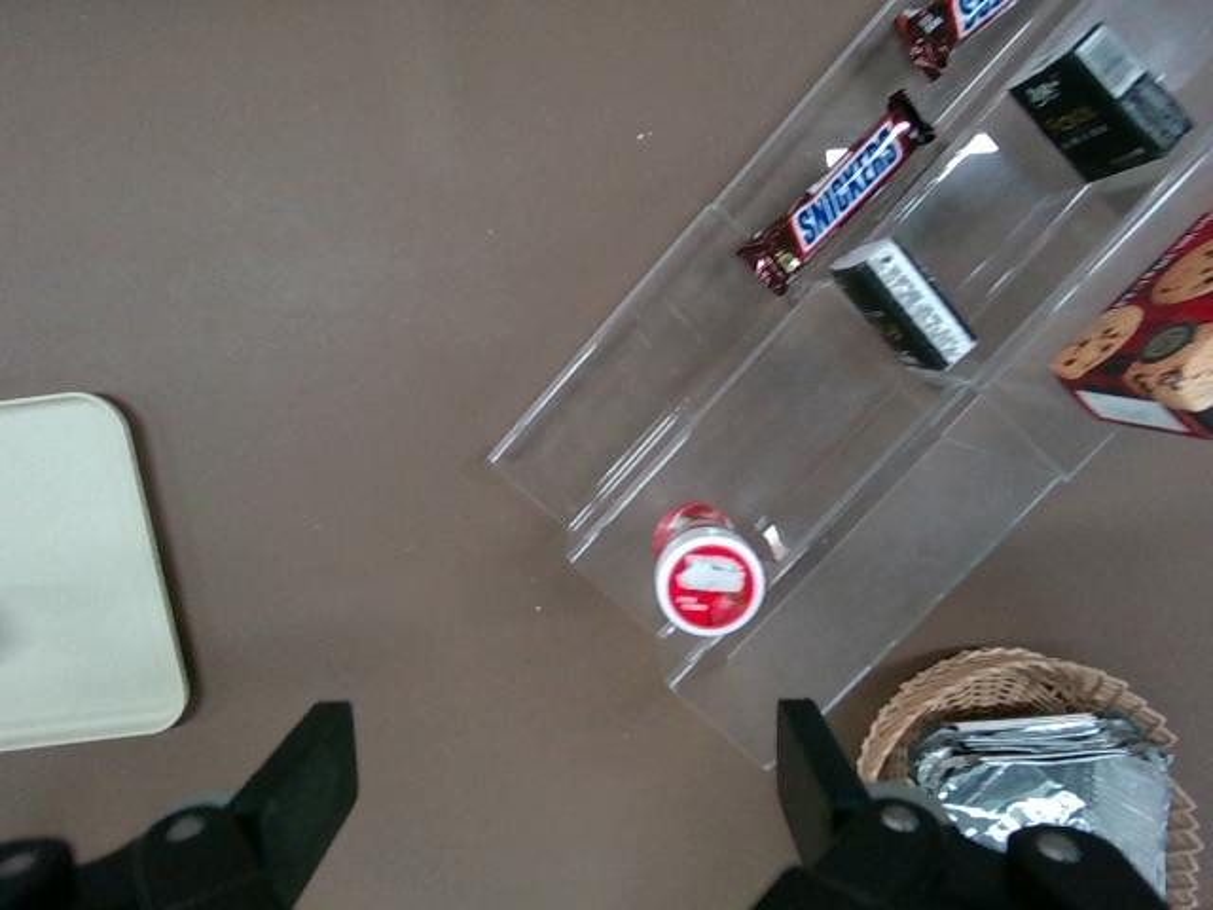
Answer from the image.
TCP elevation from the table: 38.3 cm
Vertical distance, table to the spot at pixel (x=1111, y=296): 14.9 cm
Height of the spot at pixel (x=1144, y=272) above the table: 15.4 cm
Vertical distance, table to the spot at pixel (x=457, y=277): 0.0 cm
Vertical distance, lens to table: 52.7 cm
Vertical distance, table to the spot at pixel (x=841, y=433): 5.1 cm
